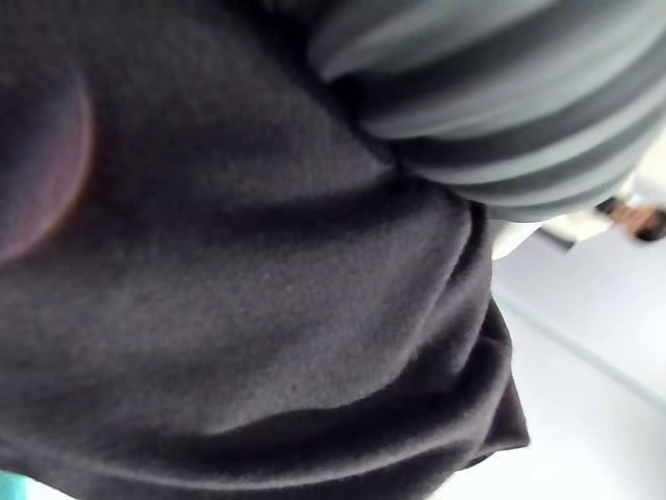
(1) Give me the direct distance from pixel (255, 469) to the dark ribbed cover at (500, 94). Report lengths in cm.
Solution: 9.8 centimetres
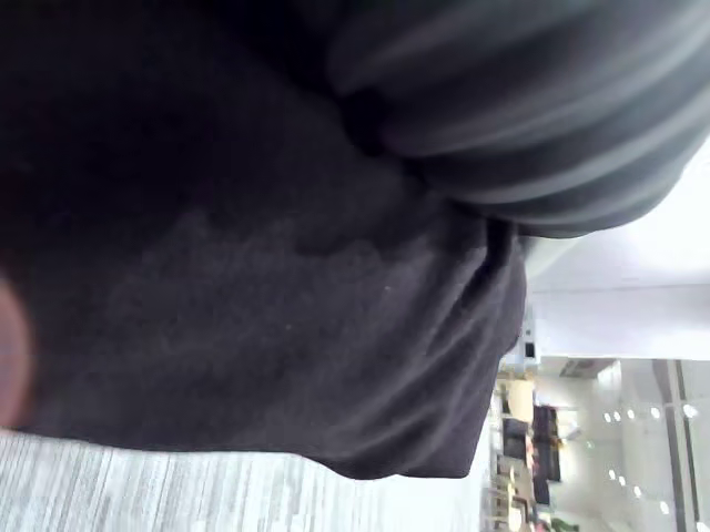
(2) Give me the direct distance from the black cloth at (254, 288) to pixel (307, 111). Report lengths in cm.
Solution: 3.5 centimetres
